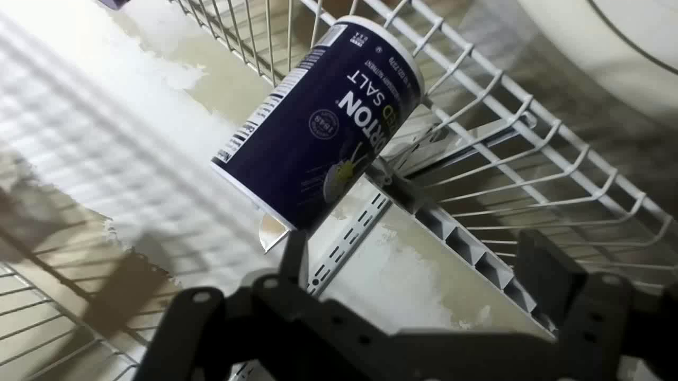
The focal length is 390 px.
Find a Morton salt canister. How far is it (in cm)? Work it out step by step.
Position in the image: (295, 157)
Edge pixels: (256, 203), (396, 38)
Size in the image = sqrt((396 - 256)^2 + (203 - 38)^2) = 216 px
Physical size: about 13.6 cm
Depth = focal length * physical size / size in the image = 390 * 13.6 / 216 = 24.6 cm
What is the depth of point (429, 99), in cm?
29.5
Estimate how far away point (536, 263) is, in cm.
14.3
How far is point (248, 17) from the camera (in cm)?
40.9
